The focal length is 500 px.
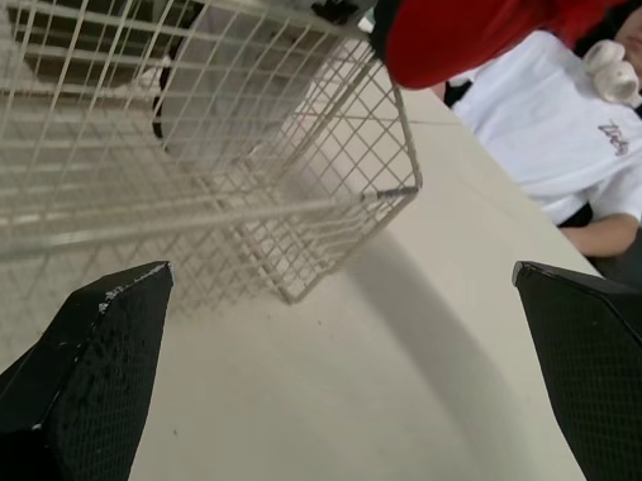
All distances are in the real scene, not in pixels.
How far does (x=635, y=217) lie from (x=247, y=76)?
1170 millimetres

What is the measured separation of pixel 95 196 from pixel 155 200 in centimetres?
3.1

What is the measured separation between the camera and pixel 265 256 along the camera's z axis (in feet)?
0.908

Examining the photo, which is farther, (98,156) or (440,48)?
(98,156)

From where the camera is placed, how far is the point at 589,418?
0.254ft

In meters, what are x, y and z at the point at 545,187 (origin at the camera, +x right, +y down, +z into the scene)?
(0.491, -0.115, 1.107)

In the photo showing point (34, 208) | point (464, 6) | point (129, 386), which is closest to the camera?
point (129, 386)

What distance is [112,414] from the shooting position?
2.74 inches

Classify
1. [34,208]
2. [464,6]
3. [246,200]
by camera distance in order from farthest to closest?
[246,200]
[34,208]
[464,6]

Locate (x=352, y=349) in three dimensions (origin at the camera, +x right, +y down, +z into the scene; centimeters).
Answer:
(1.8, 6.2, 28.3)

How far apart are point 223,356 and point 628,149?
1203mm

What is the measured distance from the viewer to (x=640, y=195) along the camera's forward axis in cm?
112.6

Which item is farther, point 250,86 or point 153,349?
point 250,86

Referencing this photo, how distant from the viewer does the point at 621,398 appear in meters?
0.070

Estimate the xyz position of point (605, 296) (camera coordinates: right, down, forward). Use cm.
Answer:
(4.2, 0.8, 7.5)

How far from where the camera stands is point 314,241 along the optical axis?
0.892 ft

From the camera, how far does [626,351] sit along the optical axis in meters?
0.069

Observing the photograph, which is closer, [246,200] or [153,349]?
[153,349]

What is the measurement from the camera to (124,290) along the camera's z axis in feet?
0.249

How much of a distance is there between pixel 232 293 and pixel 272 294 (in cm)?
2.6

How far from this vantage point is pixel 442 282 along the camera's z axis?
0.395 metres

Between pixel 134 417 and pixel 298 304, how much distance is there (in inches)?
7.93

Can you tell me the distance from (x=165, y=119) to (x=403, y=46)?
3.83 inches
